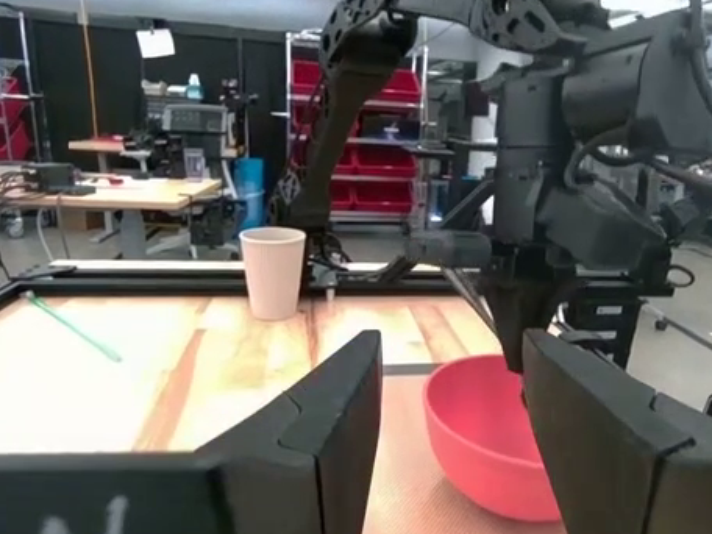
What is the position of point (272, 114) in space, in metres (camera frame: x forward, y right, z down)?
(4.313, -0.682, -1.269)

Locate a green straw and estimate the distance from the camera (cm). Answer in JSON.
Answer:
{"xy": [71, 327], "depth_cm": 63.4}

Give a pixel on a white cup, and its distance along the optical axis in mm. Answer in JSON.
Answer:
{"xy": [274, 272], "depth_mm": 647}

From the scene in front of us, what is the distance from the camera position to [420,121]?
422.0 cm

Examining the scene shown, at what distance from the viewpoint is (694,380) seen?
88.89 inches

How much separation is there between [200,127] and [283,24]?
1.608 m

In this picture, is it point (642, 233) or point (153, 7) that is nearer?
point (642, 233)

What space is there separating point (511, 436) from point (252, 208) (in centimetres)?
314.3

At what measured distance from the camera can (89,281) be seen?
762mm

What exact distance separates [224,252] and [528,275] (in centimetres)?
241.7

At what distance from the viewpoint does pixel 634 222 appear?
0.926 ft

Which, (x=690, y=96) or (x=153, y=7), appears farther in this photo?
(x=153, y=7)

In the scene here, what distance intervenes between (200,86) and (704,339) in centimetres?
400.7

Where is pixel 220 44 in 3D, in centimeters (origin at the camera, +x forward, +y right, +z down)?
(416.4, -106.4, -177.8)

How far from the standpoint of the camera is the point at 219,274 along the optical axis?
81.1 centimetres

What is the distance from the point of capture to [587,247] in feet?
0.954

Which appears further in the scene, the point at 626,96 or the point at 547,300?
the point at 547,300

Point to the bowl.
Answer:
(492, 436)

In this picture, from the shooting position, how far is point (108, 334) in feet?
2.036

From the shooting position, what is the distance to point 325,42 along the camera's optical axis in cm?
53.5
